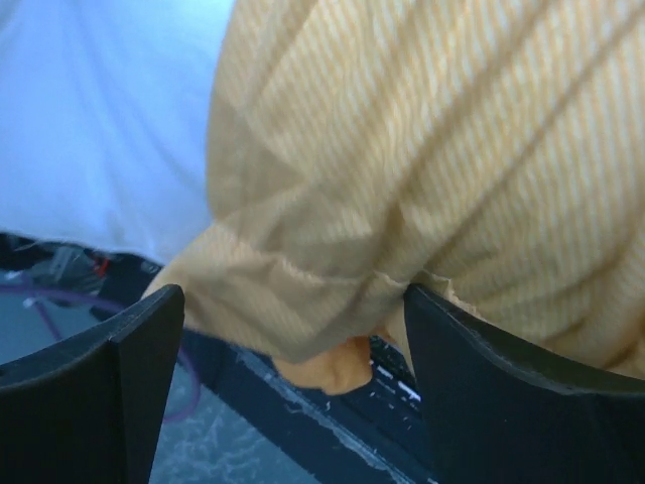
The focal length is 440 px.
What's the camera depth reading for point <200, 378>, in millimetres? Roughly is fine. Tell me briefly. Answer: 372 mm from the camera.
i need the depth for the pillowcase @ <468, 151>
[millimetres] Roughly is fine. Tell me briefly. Answer: It's roughly 101 mm from the lens.
Depth reading at point <599, 135>, in millimetres? Roughly is fine. Tell me briefly. Answer: 91 mm from the camera.
Is point <56, 283> nearer to the camera than point <30, 419>, or the other way round? Tell me briefly. Answer: Point <30, 419> sits closer.
distance from camera to point <14, 323>, in millimetres? Roughly is fine. Tell me briefly. Answer: Its depth is about 415 mm.
I need to know which is nearer the camera, point <372, 455> or point <279, 146>. Tell me briefly. Answer: Pretty sure it's point <279, 146>.
